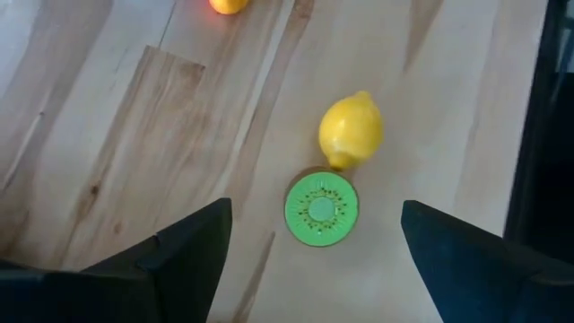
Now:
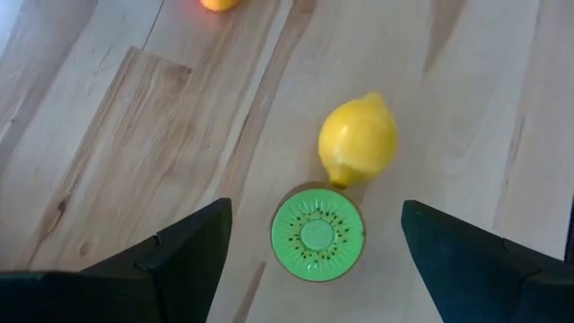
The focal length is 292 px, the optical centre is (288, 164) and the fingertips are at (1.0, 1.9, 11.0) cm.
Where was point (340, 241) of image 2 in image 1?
[339, 214]
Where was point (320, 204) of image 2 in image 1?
[324, 184]
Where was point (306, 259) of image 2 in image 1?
[312, 229]
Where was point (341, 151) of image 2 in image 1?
[339, 141]
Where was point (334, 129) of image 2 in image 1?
[333, 123]
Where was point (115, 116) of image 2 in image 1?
[137, 109]
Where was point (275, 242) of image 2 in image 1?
[288, 216]
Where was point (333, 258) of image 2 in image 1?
[333, 227]
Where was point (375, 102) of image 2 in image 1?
[365, 100]
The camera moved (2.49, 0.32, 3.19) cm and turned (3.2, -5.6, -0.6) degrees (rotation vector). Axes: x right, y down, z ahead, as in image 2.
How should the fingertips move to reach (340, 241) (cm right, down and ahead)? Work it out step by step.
Match in image 1: (339, 214)
Lens distortion: small
Without the rotation = (339, 214) rotated by (-3.2, 5.6, 0.6) degrees = (369, 233)
Shift in x = 369 - 340 = 29 px
Pixels from centre = 369 - 288 = 81 px
Depth = (focal length * move right - pixels from centre * move ahead) / shift = (292 * 2.49 - 81 * 3.19) / 29 = (727.08 - 258.39) / 29 = 468.69 / 29 = 16.2 cm
Right of the camera = (x - centre x) * depth / focal length = (340 - 288) * 16.2 / 292 = 2.9 cm
Down from the camera = (y - centre y) * depth / focal length = (241 - 164) * 16.2 / 292 = 4.3 cm
From the fingertips = (right, down, depth) - fingertips = (2.9, 4.3, 16.2) - (1.0, 1.9, 11.0) = (1.9, 2.4, 5.2) cm
Between the fingers? no
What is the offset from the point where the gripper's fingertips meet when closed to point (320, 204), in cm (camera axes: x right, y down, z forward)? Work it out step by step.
Match in image 1: (324, 184)
Lens distortion: small
Without the rotation = (324, 184) rotated by (-3.2, 5.6, 0.6) degrees = (353, 202)
Shift in x = 353 - 320 = 33 px
Pixels from centre = 353 - 288 = 65 px
Depth = (focal length * move right - pixels from centre * move ahead) / shift = (292 * 2.49 - 65 * 3.19) / 33 = (727.08 - 207.35) / 33 = 519.73 / 33 = 15.7 cm
Right of the camera = (x - centre x) * depth / focal length = (320 - 288) * 15.7 / 292 = 1.7 cm
Down from the camera = (y - centre y) * depth / focal length = (204 - 164) * 15.7 / 292 = 2.2 cm
From the fingertips = (right, down, depth) - fingertips = (1.7, 2.2, 15.7) - (1.0, 1.9, 11.0) = (0.7, 0.3, 4.7) cm
Between the fingers? no
